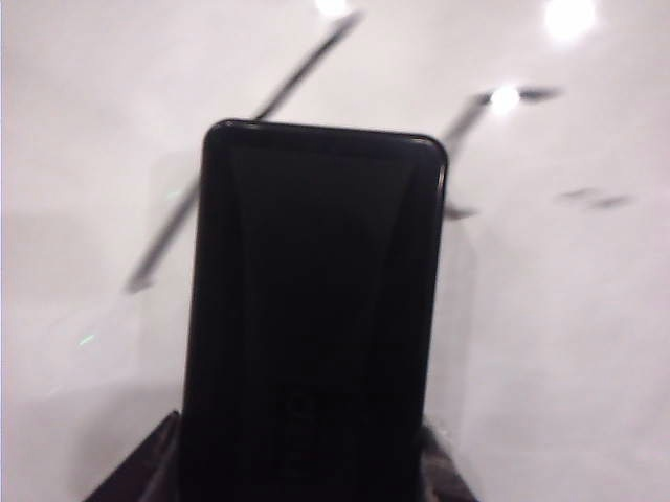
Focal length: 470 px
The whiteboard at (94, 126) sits 129mm from the camera.
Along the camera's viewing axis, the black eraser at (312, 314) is 88mm out.
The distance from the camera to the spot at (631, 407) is 115mm.
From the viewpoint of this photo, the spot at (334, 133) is 90mm away.
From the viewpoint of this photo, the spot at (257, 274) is 89mm away.
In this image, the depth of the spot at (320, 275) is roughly 89mm.
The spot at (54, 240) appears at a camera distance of 133mm.
